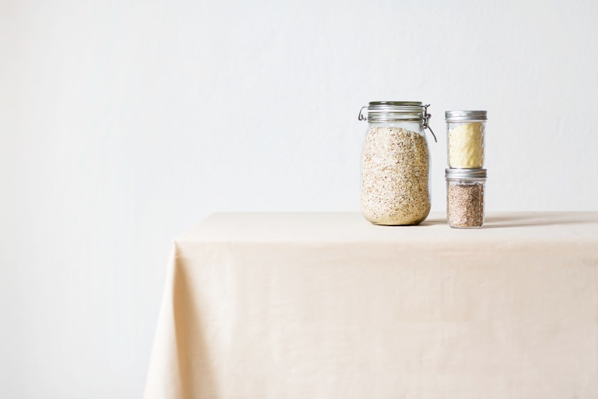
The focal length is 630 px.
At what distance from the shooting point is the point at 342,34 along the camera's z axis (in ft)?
6.63

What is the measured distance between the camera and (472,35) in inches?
78.7

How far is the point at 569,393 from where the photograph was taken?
1.03 m

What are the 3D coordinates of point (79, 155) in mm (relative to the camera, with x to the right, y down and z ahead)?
(-733, -146, 2105)

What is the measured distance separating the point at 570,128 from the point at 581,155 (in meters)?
0.09

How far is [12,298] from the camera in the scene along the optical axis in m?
2.13

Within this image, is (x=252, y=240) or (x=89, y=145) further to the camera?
(x=89, y=145)

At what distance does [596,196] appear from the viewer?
79.9 inches

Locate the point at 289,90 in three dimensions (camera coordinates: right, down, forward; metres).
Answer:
(-0.03, -0.35, 2.04)

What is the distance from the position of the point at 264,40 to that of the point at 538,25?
87 cm

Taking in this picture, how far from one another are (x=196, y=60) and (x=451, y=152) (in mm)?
1121

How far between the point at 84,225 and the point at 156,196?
0.27 meters

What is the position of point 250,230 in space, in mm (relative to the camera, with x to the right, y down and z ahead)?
(-90, 58, 1182)

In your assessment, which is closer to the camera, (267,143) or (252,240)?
(252,240)

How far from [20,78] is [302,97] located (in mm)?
944

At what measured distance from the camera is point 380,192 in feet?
3.95

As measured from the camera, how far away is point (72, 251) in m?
2.12

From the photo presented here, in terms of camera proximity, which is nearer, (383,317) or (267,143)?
(383,317)

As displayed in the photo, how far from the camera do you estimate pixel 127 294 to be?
211 centimetres

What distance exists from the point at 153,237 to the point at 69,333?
44 centimetres

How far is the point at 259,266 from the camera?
1060mm
